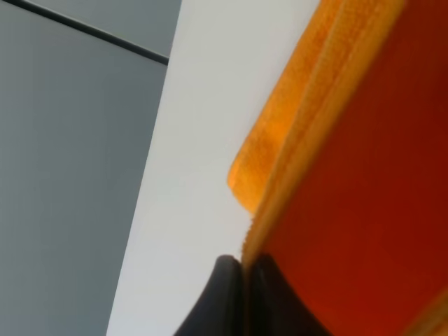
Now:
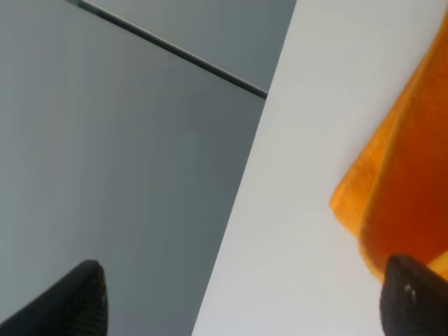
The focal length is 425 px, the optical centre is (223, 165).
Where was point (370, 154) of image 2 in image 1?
[263, 125]
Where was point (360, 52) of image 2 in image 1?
[254, 11]
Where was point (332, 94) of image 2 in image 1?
[229, 59]
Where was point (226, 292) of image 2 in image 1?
[138, 285]
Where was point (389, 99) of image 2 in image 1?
[286, 62]
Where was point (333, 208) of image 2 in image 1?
[231, 187]
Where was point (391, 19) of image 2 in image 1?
out of view
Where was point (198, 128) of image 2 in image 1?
[113, 106]
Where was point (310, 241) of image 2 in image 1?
[217, 223]
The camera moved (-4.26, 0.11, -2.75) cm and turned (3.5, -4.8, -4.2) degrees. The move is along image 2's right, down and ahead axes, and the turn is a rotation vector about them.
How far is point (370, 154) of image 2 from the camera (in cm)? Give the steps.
In image 1: (263, 125)
Lens distortion: small
With the camera's turn undone = (263, 125) rotated by (-3.5, 4.8, 4.2) degrees = (301, 155)
Disparity in x = 301 - 370 = -69 px
Pixels from centre = 301 - 223 = 78 px
Depth = (focal length × move right - pixels from centre × move ahead) / disparity = (425 × (-4.26) - 78 × (-2.75)) / (-69) = (-1810.5 - (-214.5)) / (-69) = -1596 / (-69) = 23.1 cm
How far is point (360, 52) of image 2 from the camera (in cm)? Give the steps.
In image 1: (254, 11)
Lens distortion: small
With the camera's turn undone = (254, 11) rotated by (-3.5, 4.8, 4.2) degrees = (299, 42)
Disparity in x = 299 - 360 = -61 px
Pixels from centre = 299 - 223 = 76 px
Depth = (focal length × move right - pixels from centre × move ahead) / disparity = (425 × (-4.26) - 76 × (-2.75)) / (-61) = (-1810.5 - (-209)) / (-61) = -1601.5 / (-61) = 26.3 cm
